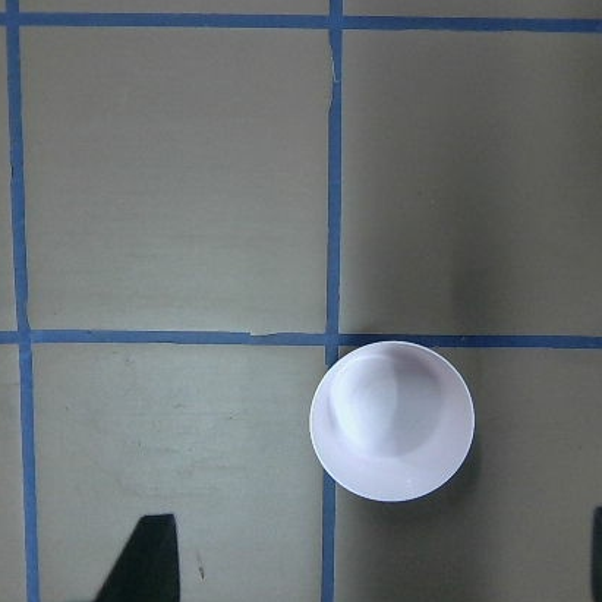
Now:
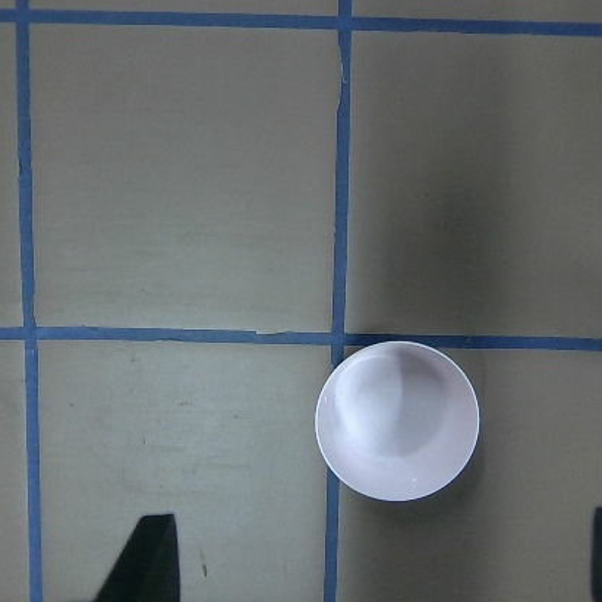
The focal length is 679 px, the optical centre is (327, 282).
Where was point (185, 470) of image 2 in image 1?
[180, 473]
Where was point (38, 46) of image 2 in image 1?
[29, 49]
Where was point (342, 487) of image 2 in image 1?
[337, 487]
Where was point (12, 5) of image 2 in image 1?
[2, 8]
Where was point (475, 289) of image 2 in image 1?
[469, 288]
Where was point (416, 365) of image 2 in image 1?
[411, 365]
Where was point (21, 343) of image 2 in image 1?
[15, 347]
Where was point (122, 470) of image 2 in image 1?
[117, 473]
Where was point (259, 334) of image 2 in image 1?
[254, 335]
